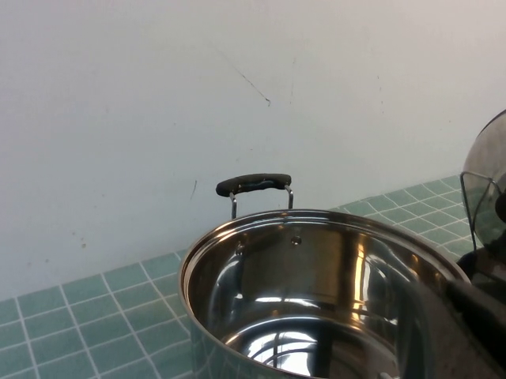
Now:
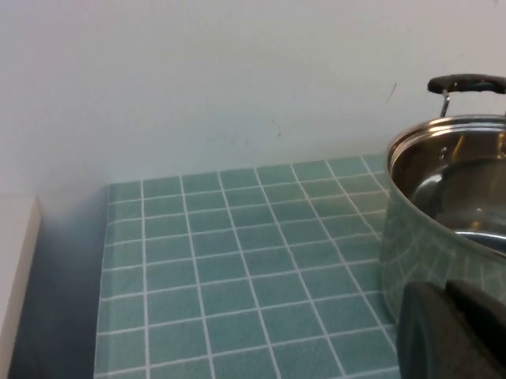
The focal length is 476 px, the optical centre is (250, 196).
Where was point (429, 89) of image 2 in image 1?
[218, 193]
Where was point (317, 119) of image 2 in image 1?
[123, 224]
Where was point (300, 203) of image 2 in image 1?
[112, 318]
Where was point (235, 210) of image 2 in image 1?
[36, 342]
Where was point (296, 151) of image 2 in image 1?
[105, 258]
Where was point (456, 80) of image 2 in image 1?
[240, 183]
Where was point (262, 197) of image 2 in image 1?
[69, 319]
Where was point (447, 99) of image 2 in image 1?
[234, 201]
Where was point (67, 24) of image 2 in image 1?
out of view
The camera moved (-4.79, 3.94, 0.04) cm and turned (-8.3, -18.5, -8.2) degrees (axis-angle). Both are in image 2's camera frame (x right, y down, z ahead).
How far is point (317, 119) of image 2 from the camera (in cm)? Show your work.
In image 1: (123, 224)
Lens distortion: small
Corrected for the turn = (123, 224) rotated by (8.3, 18.5, 8.2) degrees = (282, 148)
Disparity in x = 282 − 317 = -35 px
Pixels from centre = 282 − 250 = 32 px
Depth = (focal length × move right − pixels from centre × move ahead) / disparity = (476 × (-4.79) − 32 × 0.04) / (-35) = (-2280.04 − 1.28) / (-35) = -2281.32 / (-35) = 65.2 cm
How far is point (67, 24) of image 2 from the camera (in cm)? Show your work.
In image 1: out of view, so can't triangulate
Depth ≈ 52.6 cm
